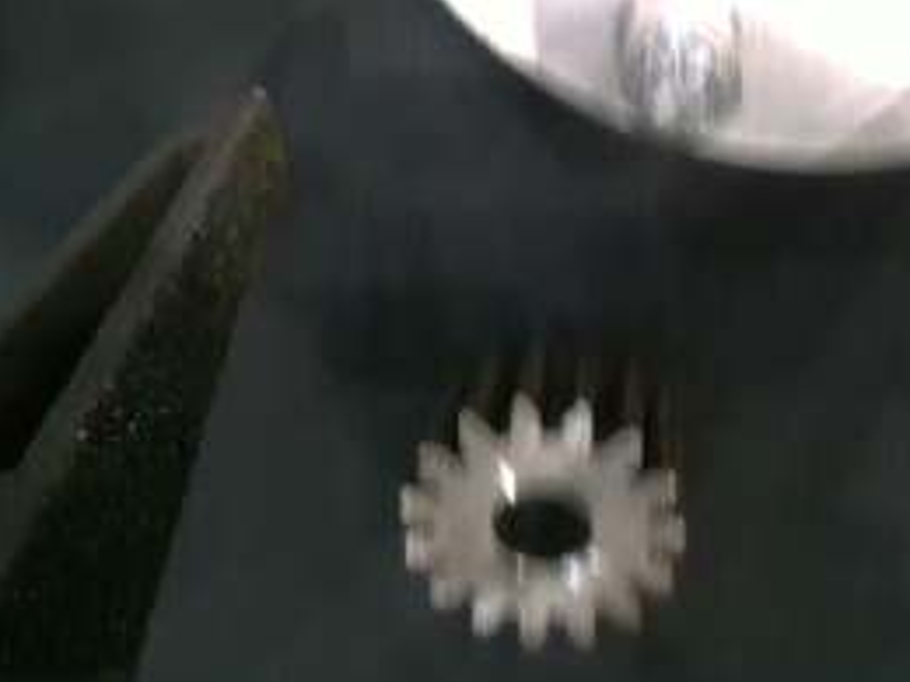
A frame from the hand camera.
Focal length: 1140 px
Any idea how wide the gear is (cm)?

4.1 cm.

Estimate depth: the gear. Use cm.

17.3 cm.

